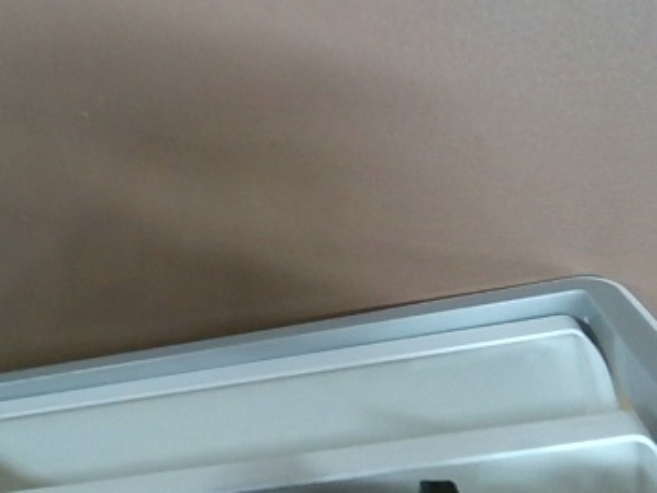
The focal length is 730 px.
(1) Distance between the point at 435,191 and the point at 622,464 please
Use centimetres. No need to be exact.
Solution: 11
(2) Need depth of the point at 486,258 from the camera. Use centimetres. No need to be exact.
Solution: 26
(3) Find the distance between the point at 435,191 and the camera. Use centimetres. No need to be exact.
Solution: 25
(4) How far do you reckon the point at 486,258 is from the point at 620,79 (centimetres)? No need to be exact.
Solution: 7
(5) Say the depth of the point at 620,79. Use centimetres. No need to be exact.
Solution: 24
